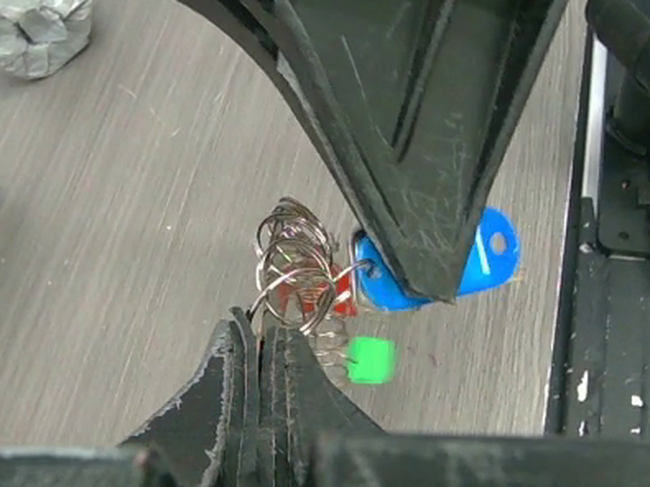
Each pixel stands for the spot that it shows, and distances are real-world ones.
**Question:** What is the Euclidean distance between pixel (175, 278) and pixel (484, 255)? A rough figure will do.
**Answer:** 0.36 m

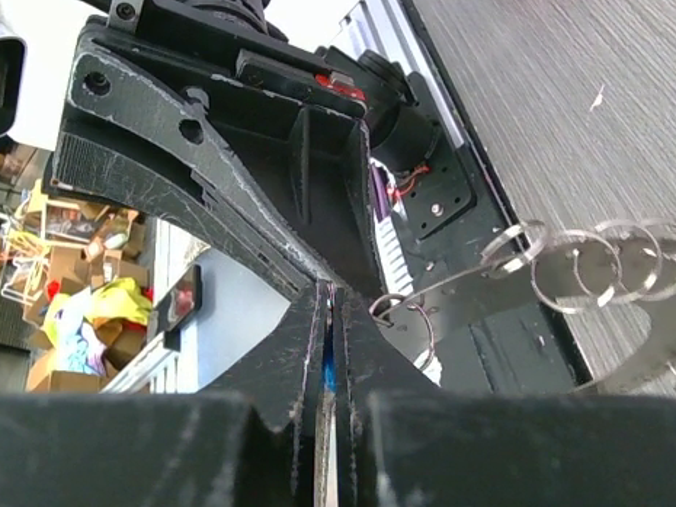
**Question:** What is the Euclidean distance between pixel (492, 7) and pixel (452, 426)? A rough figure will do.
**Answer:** 0.61 m

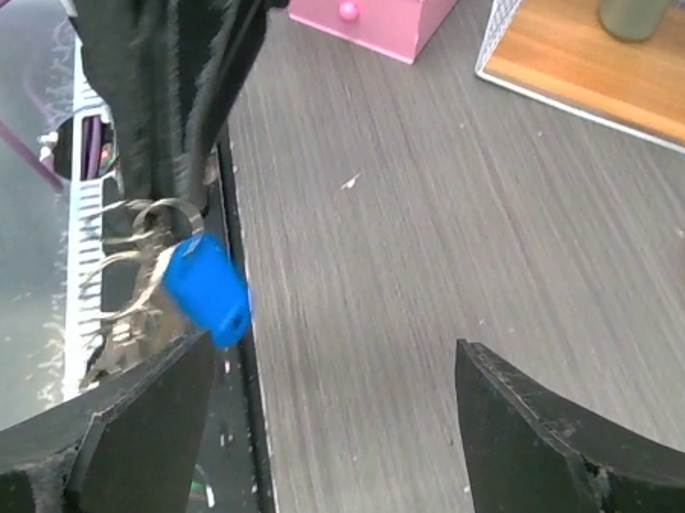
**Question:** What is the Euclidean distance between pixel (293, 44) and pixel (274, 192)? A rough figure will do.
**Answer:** 0.19 m

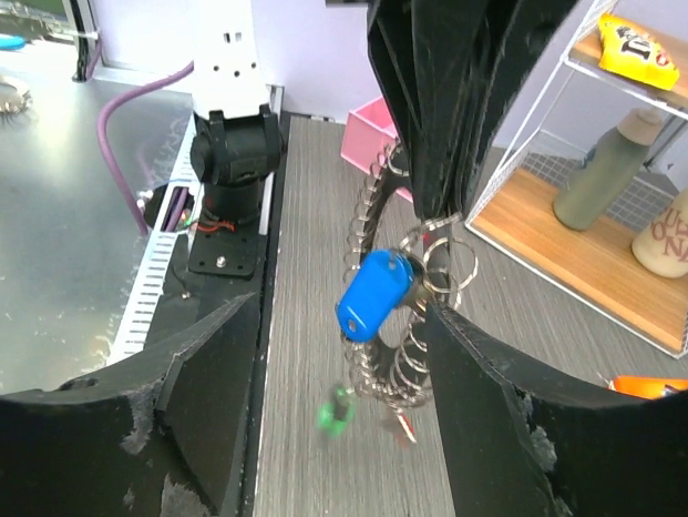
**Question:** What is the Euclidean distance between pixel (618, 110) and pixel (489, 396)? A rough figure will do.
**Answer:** 0.83 m

